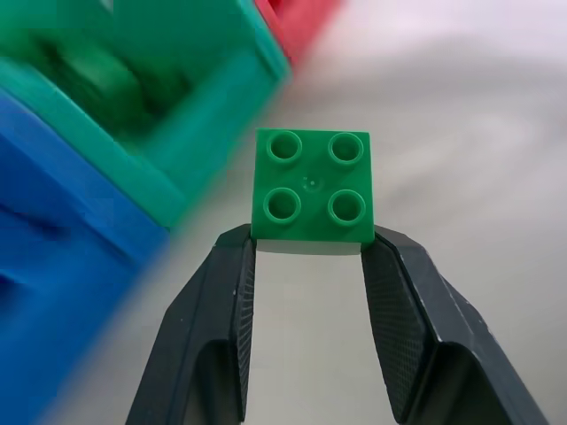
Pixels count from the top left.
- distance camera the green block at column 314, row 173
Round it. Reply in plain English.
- Approximately 9 cm.
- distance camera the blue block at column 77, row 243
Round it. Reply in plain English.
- Approximately 12 cm.
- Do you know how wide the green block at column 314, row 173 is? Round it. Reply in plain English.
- 3 cm
